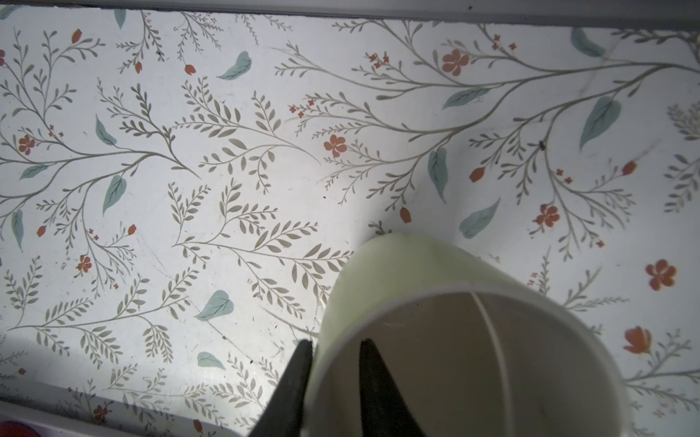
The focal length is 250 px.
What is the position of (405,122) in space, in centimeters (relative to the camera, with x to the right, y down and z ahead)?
(4.6, -5.8, 16.5)

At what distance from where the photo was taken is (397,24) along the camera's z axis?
0.17m

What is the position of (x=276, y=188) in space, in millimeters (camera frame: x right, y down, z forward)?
(-44, -17, 177)

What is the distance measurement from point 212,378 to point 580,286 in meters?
0.26

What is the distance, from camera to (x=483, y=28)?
15.9 centimetres

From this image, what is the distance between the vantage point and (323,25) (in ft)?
0.56

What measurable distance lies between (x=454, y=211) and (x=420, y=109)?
0.07 m

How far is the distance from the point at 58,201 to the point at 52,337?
106 mm

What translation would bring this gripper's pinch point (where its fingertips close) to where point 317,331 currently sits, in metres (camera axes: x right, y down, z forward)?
(-0.013, 0.028, 0.080)

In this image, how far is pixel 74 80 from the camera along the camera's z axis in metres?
0.20

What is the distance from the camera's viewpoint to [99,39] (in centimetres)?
19.4

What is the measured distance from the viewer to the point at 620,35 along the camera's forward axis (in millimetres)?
149

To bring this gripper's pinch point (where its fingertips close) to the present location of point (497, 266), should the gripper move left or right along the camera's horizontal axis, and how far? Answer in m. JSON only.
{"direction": "right", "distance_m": 0.105}

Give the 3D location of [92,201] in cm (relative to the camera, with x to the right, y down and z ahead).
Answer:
(-19.6, -0.9, 19.7)

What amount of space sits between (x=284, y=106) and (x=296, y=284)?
120 mm

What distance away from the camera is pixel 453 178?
16.2 cm

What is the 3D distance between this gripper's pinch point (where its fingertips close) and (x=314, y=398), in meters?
0.02

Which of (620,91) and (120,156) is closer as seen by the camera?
(620,91)

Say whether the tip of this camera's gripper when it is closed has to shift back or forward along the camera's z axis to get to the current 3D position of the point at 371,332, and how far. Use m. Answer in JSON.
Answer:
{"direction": "forward", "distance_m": 0.043}

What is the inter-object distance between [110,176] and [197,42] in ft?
0.39

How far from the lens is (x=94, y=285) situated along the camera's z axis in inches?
7.76

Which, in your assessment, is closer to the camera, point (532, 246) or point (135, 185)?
point (532, 246)

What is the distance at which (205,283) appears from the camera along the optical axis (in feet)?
0.61

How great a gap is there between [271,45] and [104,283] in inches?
8.56
